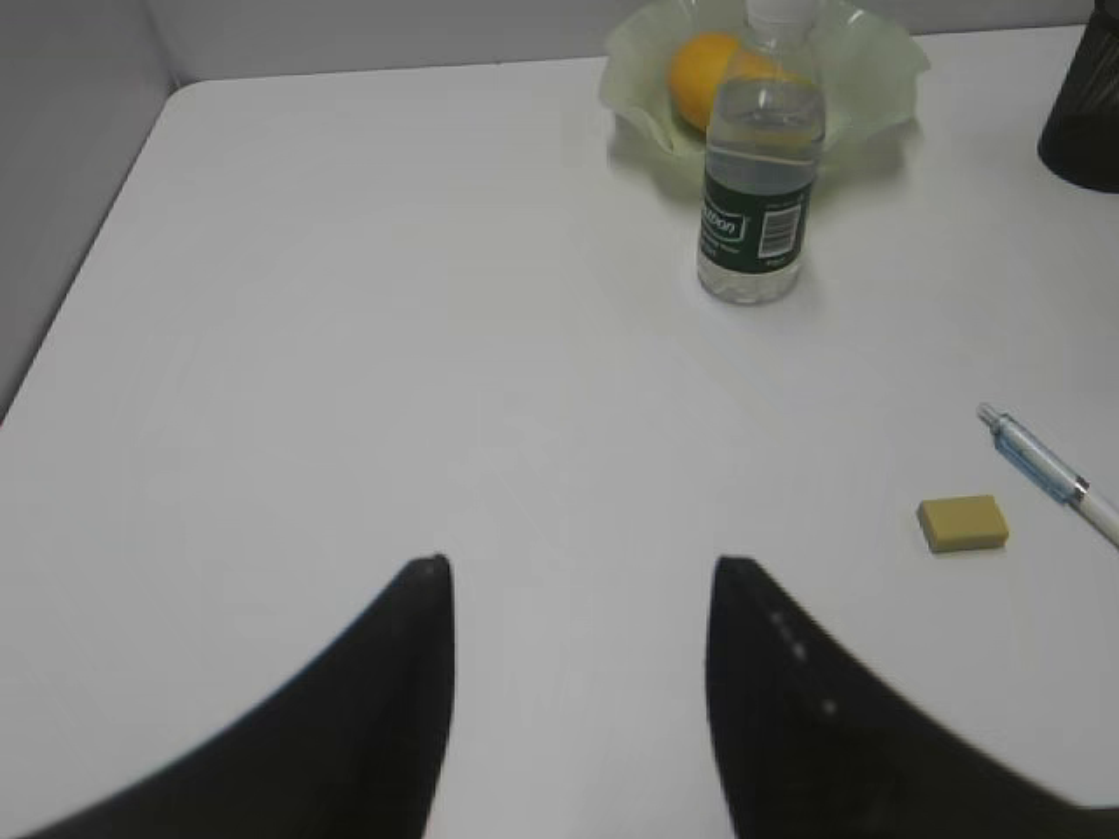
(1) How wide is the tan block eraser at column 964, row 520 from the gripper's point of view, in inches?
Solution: Approx. 1.0 in
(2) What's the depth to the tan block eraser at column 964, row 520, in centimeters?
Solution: Approx. 38.2 cm
